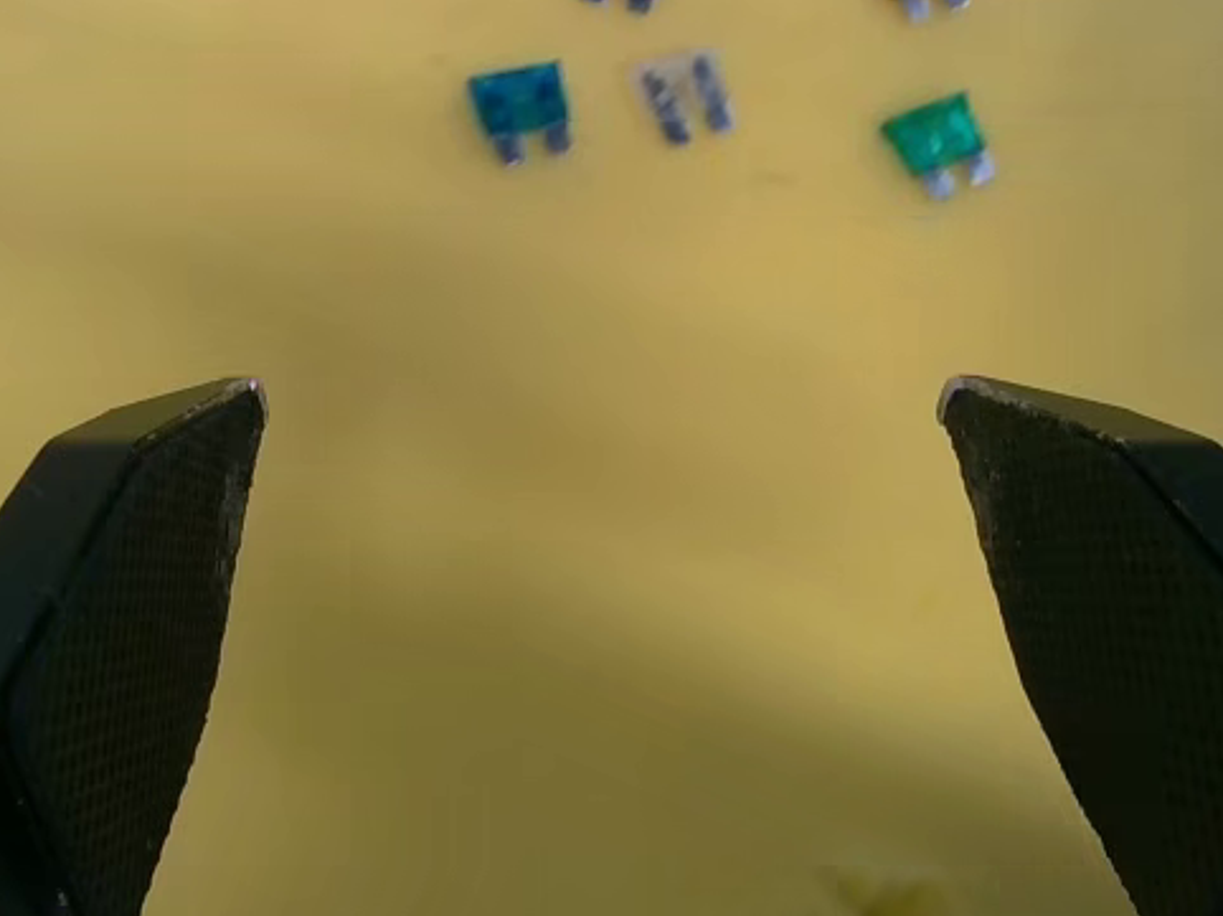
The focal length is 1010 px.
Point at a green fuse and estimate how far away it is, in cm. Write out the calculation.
Location: (937, 135)
Opposite edges: (922, 108), (953, 183)
Size in pixels = √((953 − 922)² + (183 − 108)²) = 81 px
Real size ≈ 1.6 cm
Distance from the camera = focal length × real size ÷ size in pixels = 1010 × 1.6 ÷ 81 = 20.0 cm
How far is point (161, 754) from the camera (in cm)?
7.5
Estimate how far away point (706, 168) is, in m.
0.201
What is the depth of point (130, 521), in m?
0.070
